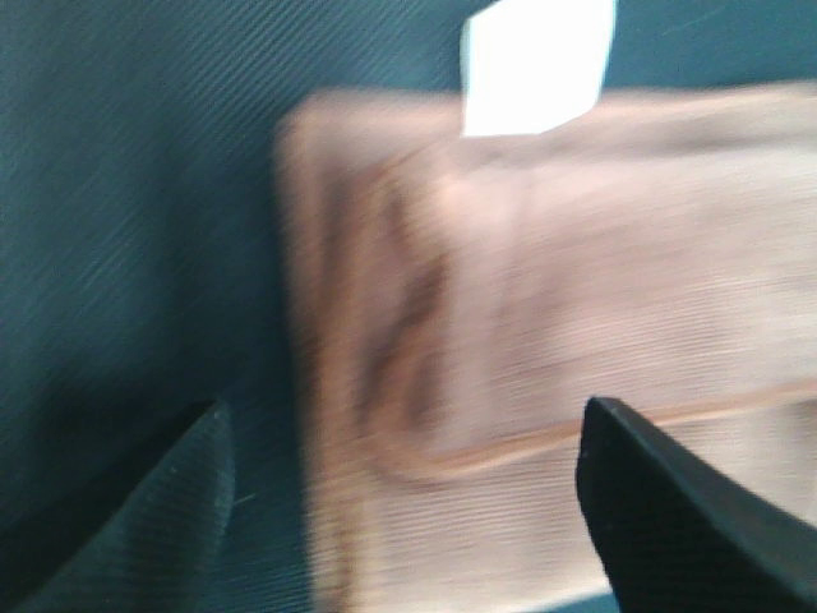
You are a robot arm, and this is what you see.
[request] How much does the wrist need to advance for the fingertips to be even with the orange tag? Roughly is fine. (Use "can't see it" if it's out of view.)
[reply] can't see it
